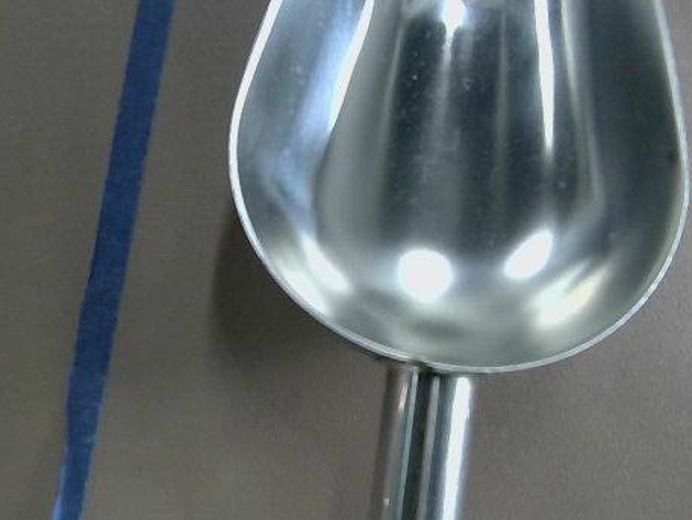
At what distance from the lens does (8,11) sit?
0.635 ft

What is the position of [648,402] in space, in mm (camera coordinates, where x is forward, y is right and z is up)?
(188, 82, -39)

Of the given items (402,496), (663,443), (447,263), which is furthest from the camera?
(663,443)

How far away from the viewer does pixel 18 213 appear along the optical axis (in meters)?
0.189

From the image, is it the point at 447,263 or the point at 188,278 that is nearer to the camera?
the point at 447,263

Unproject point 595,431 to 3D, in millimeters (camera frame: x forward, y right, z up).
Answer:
(187, 67, -46)

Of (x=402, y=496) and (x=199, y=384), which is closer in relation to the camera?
(x=402, y=496)

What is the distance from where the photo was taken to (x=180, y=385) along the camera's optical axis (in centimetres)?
18.6

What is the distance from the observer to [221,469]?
7.24 inches

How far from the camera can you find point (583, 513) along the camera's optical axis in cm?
18.5

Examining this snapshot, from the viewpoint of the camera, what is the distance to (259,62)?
15.4 cm

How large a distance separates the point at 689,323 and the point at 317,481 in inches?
4.32

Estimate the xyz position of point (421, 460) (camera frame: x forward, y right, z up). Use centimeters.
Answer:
(13.6, 1.5, -3.9)

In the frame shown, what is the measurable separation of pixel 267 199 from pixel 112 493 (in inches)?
3.58

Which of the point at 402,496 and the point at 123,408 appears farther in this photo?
the point at 123,408

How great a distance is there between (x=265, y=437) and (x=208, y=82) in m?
0.097

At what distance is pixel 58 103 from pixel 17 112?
0.011 m

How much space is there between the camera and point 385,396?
7.30 inches

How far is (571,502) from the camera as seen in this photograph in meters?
0.185

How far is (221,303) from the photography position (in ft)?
0.615

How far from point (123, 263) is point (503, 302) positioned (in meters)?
0.100

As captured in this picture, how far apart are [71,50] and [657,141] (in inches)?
6.00

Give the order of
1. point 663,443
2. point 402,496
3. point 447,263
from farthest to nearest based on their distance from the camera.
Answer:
point 663,443 → point 447,263 → point 402,496
